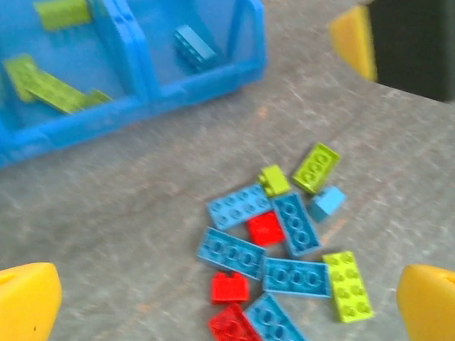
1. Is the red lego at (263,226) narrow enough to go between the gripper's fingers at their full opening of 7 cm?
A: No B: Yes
B: Yes
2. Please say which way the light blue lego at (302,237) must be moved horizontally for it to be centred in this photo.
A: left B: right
A: left
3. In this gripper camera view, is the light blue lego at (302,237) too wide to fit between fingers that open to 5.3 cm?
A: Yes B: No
B: No
